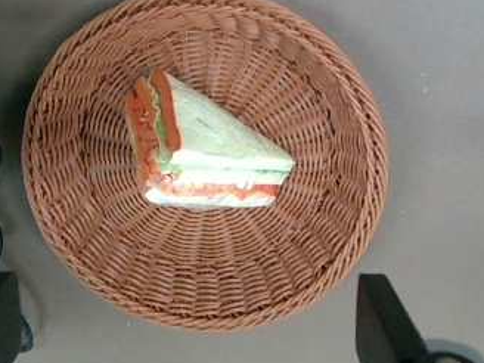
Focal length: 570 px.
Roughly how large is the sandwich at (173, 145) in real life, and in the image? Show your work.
True size: about 13.4 cm
Edge pixels: (125, 112), (262, 206)
Apparent size = sqrt((262 - 125)^2 + (206 - 112)^2) = 166 px
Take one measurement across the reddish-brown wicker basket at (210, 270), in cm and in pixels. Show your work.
True size: about 29.1 cm
Edge pixels: (22, 160), (387, 160)
Apparent size = 387 - 22 = 365 px
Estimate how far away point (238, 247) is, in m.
0.520
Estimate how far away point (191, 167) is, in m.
0.382
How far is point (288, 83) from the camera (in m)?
0.475
